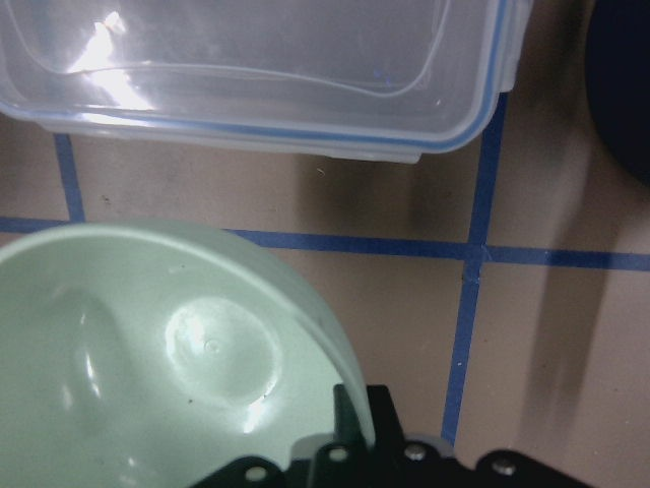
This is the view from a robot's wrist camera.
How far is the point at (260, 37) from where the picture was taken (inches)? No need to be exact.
about 8 inches
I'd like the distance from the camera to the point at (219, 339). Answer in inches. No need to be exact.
about 7 inches
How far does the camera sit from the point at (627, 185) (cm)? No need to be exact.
about 24 centimetres
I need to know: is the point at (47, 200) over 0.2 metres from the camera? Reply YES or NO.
YES
